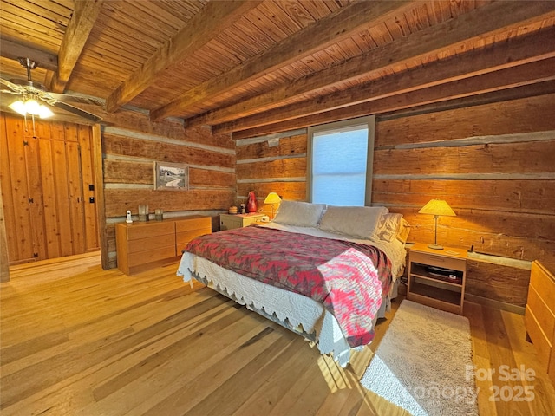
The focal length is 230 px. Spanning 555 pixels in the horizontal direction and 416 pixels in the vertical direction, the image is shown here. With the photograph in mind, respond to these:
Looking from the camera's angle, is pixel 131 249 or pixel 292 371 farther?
pixel 131 249

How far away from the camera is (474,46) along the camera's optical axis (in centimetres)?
181

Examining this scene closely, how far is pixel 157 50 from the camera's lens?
205 centimetres

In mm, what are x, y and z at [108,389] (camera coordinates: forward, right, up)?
(1445, -1074, -1157)

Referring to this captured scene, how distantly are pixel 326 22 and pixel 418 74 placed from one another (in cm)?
115

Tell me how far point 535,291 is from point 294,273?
6.35 ft

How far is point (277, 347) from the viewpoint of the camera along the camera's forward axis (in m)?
1.86

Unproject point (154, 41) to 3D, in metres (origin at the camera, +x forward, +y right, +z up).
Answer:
(1.93, -1.04, 1.42)

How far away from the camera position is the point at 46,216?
12.6 feet

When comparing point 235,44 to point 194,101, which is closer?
point 235,44

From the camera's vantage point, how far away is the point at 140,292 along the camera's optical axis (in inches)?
107

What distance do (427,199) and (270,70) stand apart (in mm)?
2366

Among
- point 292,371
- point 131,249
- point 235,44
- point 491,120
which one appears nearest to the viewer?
point 292,371

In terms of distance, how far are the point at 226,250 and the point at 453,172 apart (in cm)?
272

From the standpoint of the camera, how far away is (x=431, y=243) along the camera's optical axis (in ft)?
9.27

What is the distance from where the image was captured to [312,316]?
1.68 m

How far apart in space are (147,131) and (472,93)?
426cm

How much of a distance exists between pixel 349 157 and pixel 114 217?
145 inches

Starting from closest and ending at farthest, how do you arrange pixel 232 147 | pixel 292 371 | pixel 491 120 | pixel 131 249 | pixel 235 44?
pixel 292 371 → pixel 235 44 → pixel 491 120 → pixel 131 249 → pixel 232 147

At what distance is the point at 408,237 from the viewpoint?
299 cm

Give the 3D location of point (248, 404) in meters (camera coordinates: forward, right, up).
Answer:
(1.36, -0.17, -1.18)

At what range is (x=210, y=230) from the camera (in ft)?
13.8

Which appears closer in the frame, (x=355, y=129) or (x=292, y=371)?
(x=292, y=371)
